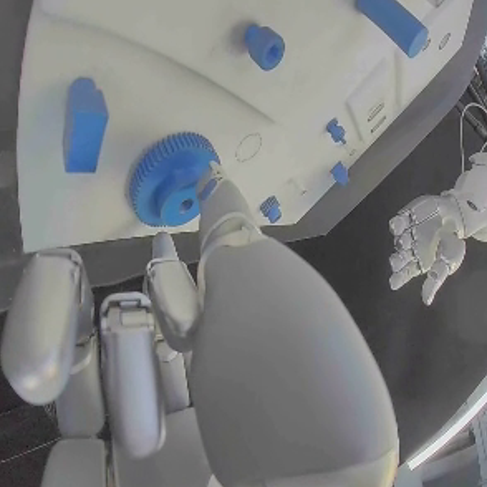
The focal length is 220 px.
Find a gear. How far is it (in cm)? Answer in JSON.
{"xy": [169, 186], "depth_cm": 11.9}
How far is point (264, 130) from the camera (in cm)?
15.0
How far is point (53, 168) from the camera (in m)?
0.08
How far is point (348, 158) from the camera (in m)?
0.28
